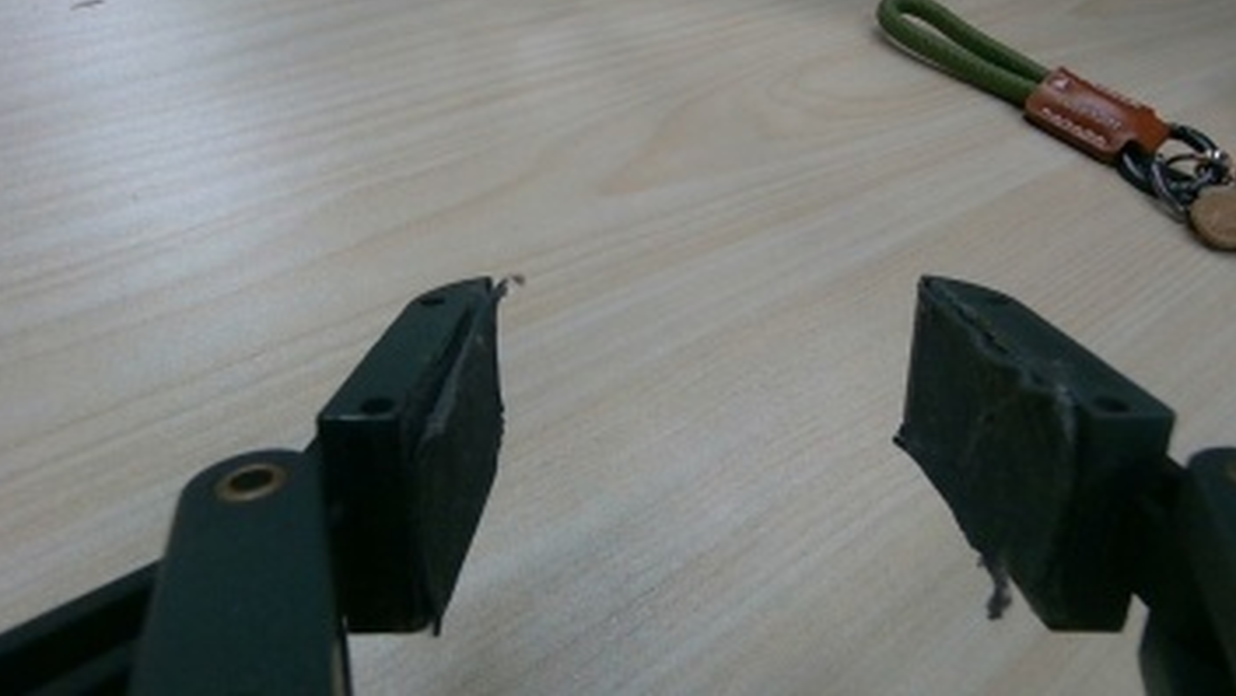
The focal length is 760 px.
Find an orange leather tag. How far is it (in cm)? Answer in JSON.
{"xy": [1080, 110], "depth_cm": 23.8}
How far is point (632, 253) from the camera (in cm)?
18.3
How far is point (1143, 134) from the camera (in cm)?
23.0
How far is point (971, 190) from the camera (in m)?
0.219
